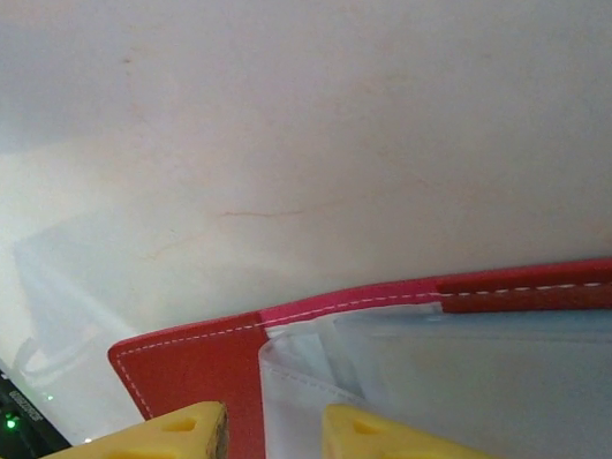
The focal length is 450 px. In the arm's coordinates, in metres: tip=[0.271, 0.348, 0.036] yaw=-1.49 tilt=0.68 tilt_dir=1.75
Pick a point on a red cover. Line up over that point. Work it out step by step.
Red cover: pixel (184, 370)
Going straight down, the gripper lands at: (329, 369)
Gap right in the image ≈ -0.051 m
Gap up in the image ≈ -0.029 m
Image right, in the arm's axes = (cos(yaw), sin(yaw)) = (cos(-1.49), sin(-1.49)) = (0.081, -0.997)
Image up, in the arm's axes = (-sin(yaw), cos(yaw)) = (0.997, 0.081)
Move = gap right × image right + gap up × image up = -0.051 × (0.081, -0.997) + (-0.029) × (0.997, 0.081) = (-0.033, 0.048) m
Target = tip + move = (0.271, 0.348) + (-0.033, 0.048) = (0.238, 0.396) m
Length of the move = √((-0.033)² + 0.048²) = 0.058 m
Lined up before the move (within 0.02 m)? 0.058 ≥ 0.02, so no
